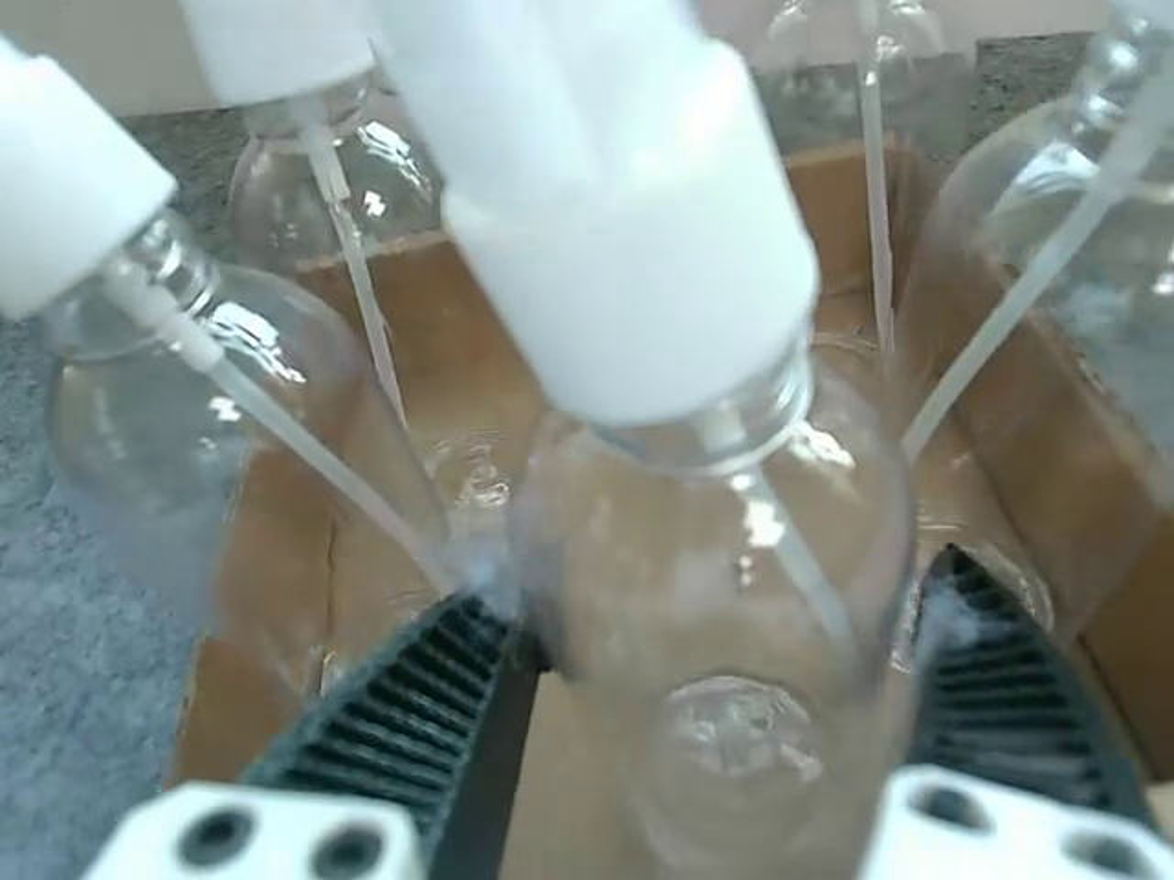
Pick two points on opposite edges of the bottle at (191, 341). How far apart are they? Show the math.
Real size ≈ 3.5 cm
Edges: (51, 450), (274, 277)
Size in pixels = sqrt((274 - 51)^2 + (450 - 277)^2) = 282 px
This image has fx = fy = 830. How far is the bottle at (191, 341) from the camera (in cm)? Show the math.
Depth = focal length * real size / size in pixels = 830 * 3.5 / 282 = 10.3 cm
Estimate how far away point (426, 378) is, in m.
0.22
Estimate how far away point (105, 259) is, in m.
0.09
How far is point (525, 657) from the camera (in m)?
0.11
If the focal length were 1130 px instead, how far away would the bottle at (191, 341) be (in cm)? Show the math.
Depth = focal length * real size / size in pixels = 1130 * 3.5 / 282 = 14.0 cm
